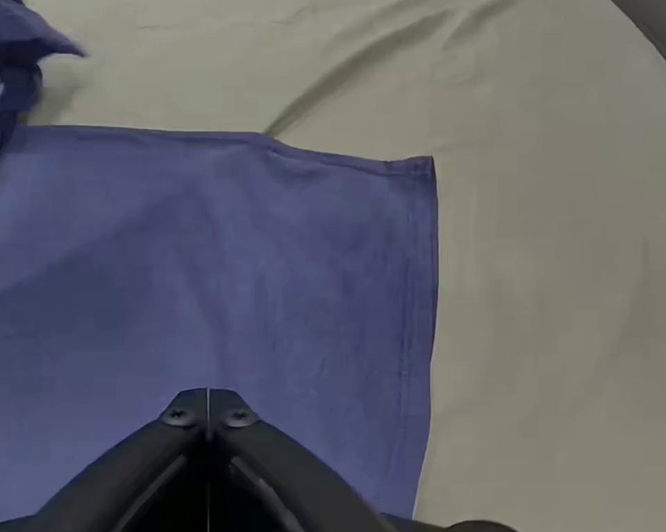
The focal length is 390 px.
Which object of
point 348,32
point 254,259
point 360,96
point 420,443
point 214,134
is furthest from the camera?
point 348,32

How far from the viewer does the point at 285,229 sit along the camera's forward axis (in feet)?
0.832

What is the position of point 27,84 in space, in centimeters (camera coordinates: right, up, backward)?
(-29.9, 18.4, -28.2)

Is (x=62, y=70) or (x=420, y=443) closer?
(x=420, y=443)

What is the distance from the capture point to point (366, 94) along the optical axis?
33.7 centimetres

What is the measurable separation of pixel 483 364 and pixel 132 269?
222mm

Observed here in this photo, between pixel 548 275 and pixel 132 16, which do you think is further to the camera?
pixel 132 16

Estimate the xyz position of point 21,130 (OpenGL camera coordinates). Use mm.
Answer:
(-296, 131, -281)

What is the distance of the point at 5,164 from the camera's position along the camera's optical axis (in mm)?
258

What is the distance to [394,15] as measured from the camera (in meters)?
0.428

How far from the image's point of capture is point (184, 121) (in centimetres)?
30.2

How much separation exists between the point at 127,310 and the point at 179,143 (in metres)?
0.145

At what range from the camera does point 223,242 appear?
0.242 metres

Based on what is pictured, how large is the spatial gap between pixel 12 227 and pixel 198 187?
0.151 m

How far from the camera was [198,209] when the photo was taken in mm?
252

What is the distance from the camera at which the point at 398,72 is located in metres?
0.362

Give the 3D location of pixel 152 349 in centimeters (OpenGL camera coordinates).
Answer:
(-9.8, -5.0, -20.3)

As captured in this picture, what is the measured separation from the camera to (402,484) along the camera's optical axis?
189mm

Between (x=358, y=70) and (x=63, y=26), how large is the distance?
17.23 inches

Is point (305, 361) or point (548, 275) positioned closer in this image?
point (305, 361)

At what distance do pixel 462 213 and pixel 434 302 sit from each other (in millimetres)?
76

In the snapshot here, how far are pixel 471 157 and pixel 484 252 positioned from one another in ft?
0.292

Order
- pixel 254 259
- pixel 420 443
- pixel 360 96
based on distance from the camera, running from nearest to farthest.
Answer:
pixel 420 443
pixel 254 259
pixel 360 96
